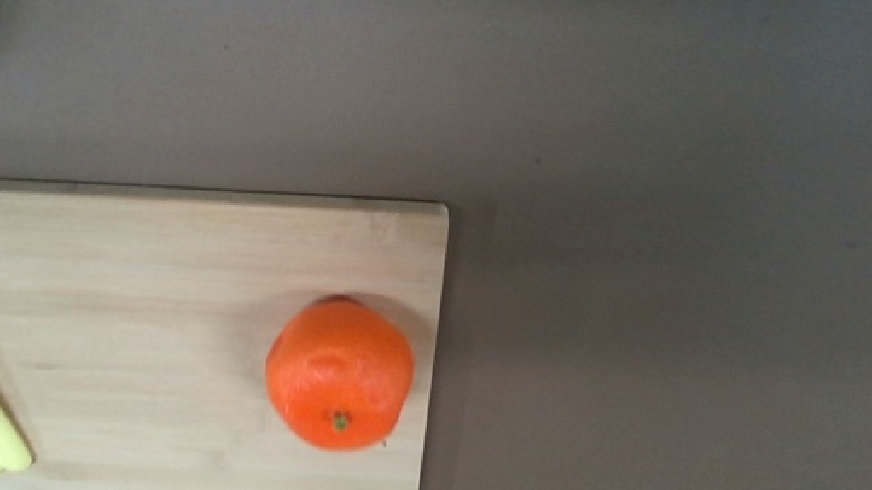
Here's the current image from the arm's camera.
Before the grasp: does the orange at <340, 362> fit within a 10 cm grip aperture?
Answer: yes
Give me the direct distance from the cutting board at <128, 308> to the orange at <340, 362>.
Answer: Roughly 12.8 cm.
